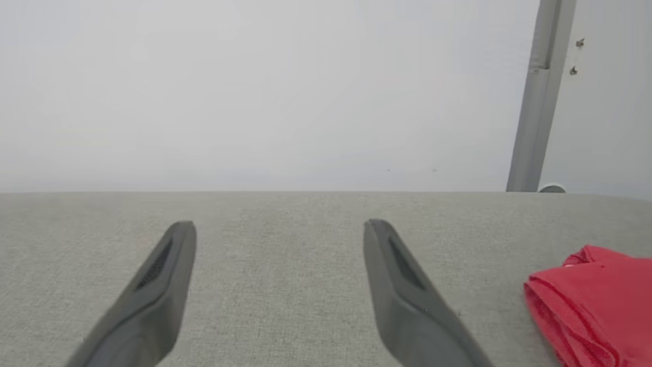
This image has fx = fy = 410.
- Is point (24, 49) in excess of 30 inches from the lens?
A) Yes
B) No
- B) No
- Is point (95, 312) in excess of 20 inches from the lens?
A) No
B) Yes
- A) No
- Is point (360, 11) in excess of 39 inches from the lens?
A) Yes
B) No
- B) No
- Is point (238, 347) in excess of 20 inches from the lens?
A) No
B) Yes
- A) No
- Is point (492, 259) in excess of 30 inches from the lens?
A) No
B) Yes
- A) No
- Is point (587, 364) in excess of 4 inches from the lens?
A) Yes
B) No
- A) Yes
